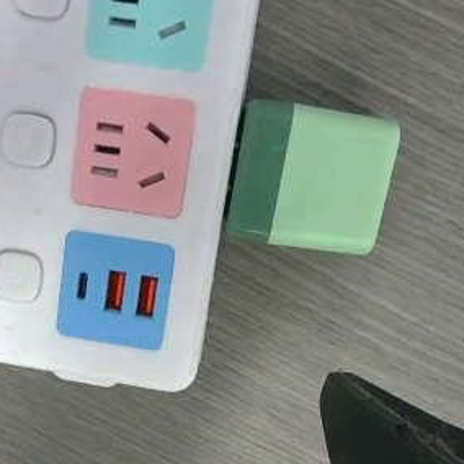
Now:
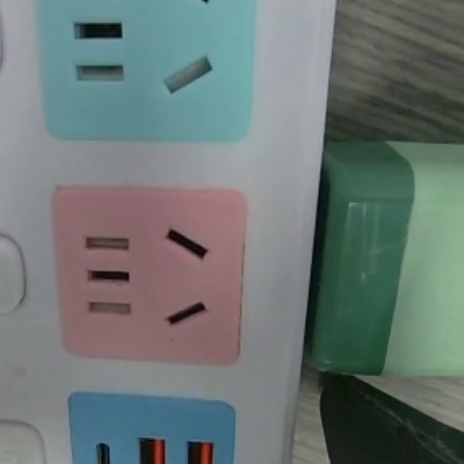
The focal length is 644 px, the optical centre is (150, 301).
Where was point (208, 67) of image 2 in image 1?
[183, 27]
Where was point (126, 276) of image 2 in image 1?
[118, 151]
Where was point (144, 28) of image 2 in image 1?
[151, 1]
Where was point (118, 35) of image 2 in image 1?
[136, 2]
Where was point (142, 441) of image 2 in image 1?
[111, 273]
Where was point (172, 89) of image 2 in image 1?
[162, 37]
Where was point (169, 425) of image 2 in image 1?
[130, 261]
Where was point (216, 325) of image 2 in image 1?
[169, 189]
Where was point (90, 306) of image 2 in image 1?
[92, 168]
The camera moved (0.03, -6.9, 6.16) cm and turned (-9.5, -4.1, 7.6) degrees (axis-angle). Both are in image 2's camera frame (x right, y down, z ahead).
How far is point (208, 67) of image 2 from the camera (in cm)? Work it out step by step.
Same point in image 1: (183, 27)
Lens distortion: small
Corrected for the turn = (183, 27) rotated by (9.5, 4.1, -7.6) degrees = (187, -117)
Disparity in y = -117 - 67 = -184 px
Pixels from centre = -117 - 301 = -418 px
Depth = (focal length * move down - pixels from centre * move ahead) / disparity = (644 * (-6.9) - (-418) * 6.16) / (-184) = (-4443.6 - (-2574.88)) / (-184) = -1868.72 / (-184) = 10.2 cm
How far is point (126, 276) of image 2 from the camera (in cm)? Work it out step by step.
Same point in image 1: (118, 151)
Lens distortion: small
Corrected for the turn = (118, 151) rotated by (9.5, 4.1, -7.6) degrees = (136, 36)
Disparity in y = 36 - 276 = -240 px
Pixels from centre = 36 - 301 = -265 px
Depth = (focal length * move down - pixels from centre * move ahead) / disparity = (644 * (-6.9) - (-265) * 6.16) / (-240) = (-4443.6 - (-1632.4)) / (-240) = -2811.2 / (-240) = 11.7 cm
